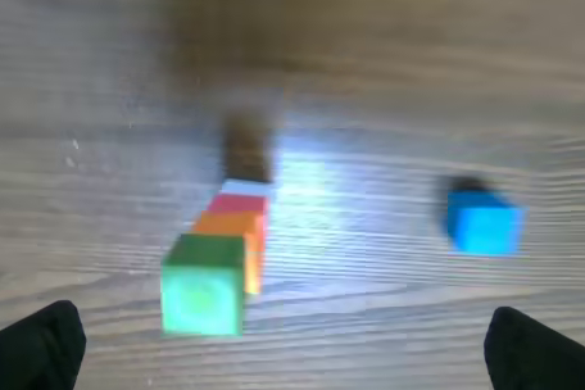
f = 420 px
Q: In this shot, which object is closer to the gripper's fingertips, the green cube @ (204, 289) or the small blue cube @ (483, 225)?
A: The green cube.
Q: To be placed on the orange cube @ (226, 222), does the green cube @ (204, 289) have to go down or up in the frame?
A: Up.
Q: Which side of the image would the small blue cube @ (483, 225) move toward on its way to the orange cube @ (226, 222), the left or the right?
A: Left.
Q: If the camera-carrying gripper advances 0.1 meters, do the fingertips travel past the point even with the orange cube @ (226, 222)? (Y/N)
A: Y.
